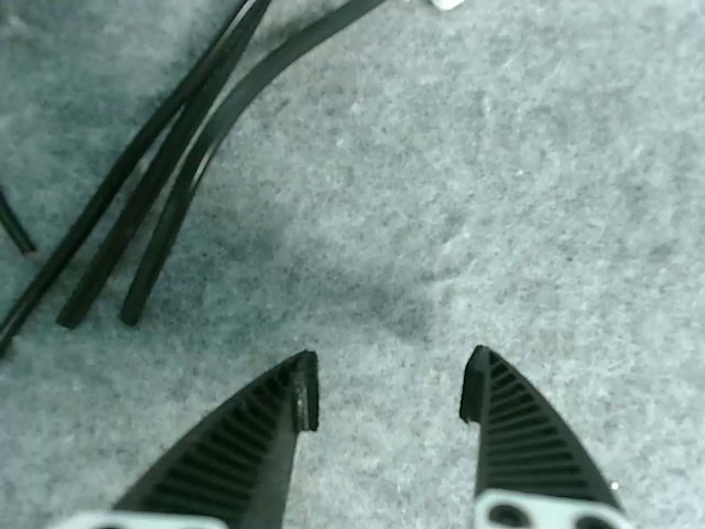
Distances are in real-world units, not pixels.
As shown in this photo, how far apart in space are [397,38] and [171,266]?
0.094 metres

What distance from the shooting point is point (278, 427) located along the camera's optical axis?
10.0cm

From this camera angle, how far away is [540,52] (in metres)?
0.148

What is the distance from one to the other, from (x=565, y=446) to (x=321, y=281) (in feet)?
0.265

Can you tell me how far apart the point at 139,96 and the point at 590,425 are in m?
0.165

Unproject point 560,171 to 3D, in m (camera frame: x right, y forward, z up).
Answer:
(0.058, 0.150, 0.028)

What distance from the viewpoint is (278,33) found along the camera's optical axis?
0.474 ft

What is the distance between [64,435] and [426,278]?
115mm

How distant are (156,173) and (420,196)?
7.5 cm

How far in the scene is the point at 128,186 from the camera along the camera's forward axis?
0.143 metres

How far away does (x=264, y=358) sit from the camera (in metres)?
0.147

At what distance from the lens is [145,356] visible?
0.476ft

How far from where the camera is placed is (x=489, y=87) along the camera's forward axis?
0.485 ft

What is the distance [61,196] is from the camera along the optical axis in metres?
0.142

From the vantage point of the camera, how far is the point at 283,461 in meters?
0.103

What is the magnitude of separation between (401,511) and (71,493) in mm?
97

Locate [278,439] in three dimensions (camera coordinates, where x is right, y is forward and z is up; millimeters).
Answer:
(-17, 98, -34)

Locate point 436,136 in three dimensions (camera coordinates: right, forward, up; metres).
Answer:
(0.021, 0.147, 0.038)
